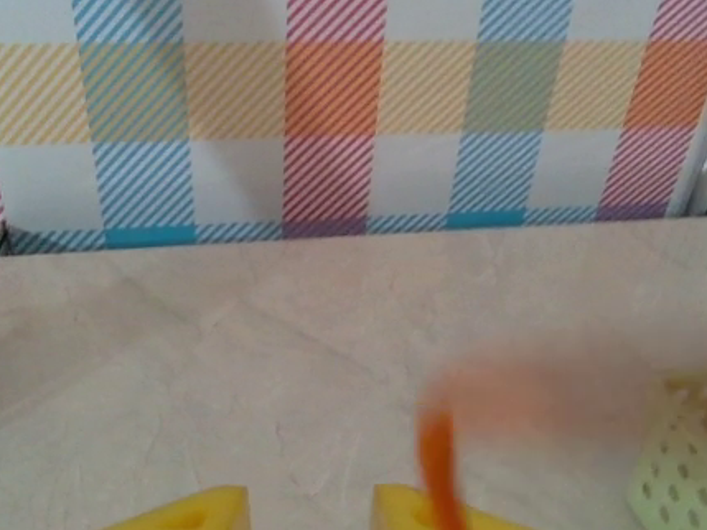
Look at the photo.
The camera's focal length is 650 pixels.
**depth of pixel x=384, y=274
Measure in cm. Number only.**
54.7

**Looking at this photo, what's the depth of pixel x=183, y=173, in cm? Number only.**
59.7

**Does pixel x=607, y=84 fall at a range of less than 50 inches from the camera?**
yep

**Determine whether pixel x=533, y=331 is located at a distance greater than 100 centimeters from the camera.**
nope

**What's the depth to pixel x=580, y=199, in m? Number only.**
0.723

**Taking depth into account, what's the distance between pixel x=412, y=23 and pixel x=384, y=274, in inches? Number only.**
8.8

